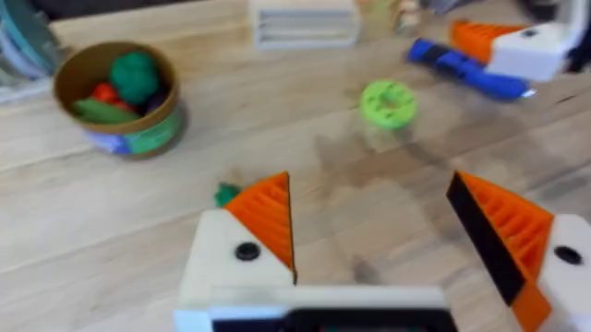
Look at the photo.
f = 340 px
A gripper closing on the lime-green disc at (389, 100) needs an opening of about 3.5 inches.
The width of the knobbly round green toy at (134, 73) is 2.2 inches.
The segment joining the knobbly round green toy at (134, 73) and the lime-green disc at (389, 100) has a length of 15.0 inches.
From the viewpoint of this photo, the knobbly round green toy at (134, 73) is 16.3 inches away.
The photo places the lime-green disc at (389, 100) at a depth of 21.9 inches.
